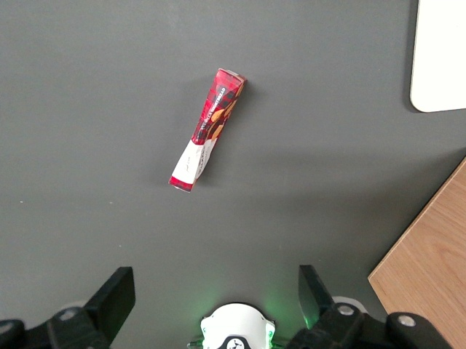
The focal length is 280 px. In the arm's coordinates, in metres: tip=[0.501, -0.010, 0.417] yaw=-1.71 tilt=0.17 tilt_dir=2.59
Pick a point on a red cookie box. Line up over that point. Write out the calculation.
Red cookie box: at (207, 131)
Going straight down, the gripper lands at: (242, 137)
Offset right in the picture ≈ -0.050 m
Offset up in the picture ≈ 0.028 m
Picture right, in the arm's axes = (cos(yaw), sin(yaw)) = (cos(-1.71), sin(-1.71)) = (-0.139, -0.990)
Picture up, in the arm's axes = (-sin(yaw), cos(yaw)) = (0.990, -0.139)
Move = offset right * picture right + offset up * picture up = -0.050 * (-0.139, -0.990) + 0.028 * (0.990, -0.139) = (0.035, 0.046) m
Goal = tip + move = (0.501, -0.010) + (0.035, 0.046) = (0.536, 0.036) m
Distance to move = sqrt(0.035^2 + 0.046^2) = 0.058 m
Lined up before the move (within 0.02 m)? 0.058 >= 0.02, so no
